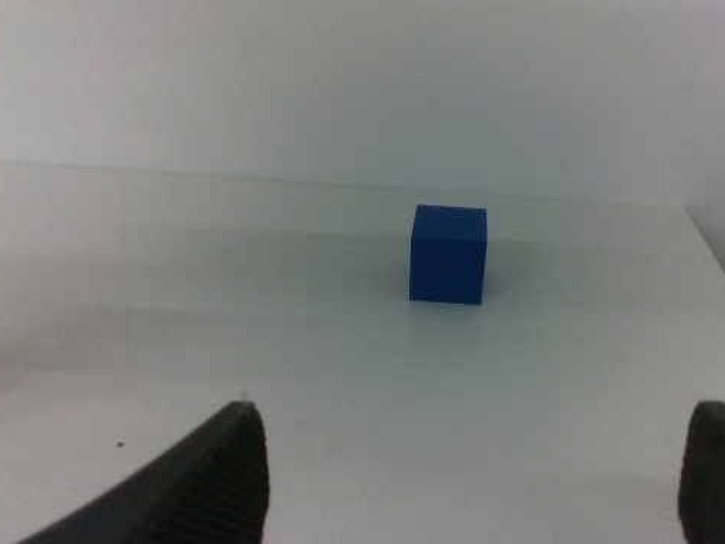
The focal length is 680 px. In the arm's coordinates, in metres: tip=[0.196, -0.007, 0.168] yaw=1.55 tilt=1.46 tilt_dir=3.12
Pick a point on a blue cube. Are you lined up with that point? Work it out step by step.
Blue cube: at (449, 253)
Going straight down, the gripper lands: below the picture
Offset right in the picture ≈ 0.004 m
Offset up in the picture ≈ 0.323 m
Picture right, in the arm's axes = (cos(yaw), sin(yaw)) = (cos(1.55), sin(1.55)) = (0.021, 1.000)
Picture up, in the arm's axes = (-sin(yaw), cos(yaw)) = (-1.000, 0.021)
Move = offset right · picture right + offset up · picture up = 0.004 · (0.021, 1.000) + 0.323 · (-1.000, 0.021) = (-0.323, 0.011) m
New position = tip + move = (0.196, -0.007) + (-0.323, 0.011) = (-0.127, 0.004) m
Distance to move = √((-0.323)² + 0.011²) = 0.323 m
Lined up (within 0.02 m)? 0.323 ≥ 0.02, so no
